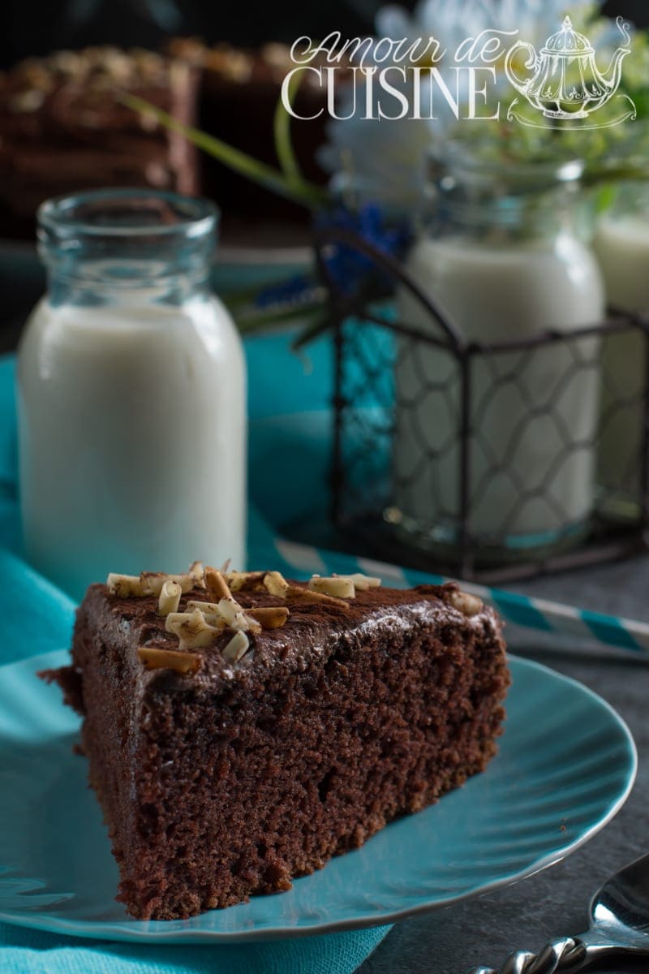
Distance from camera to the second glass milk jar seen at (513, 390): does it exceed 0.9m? No
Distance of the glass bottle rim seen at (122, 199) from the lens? Close to 0.531m.
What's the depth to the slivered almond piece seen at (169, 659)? Estimated at 0.386m.
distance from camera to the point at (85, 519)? Its depth is about 0.509m.
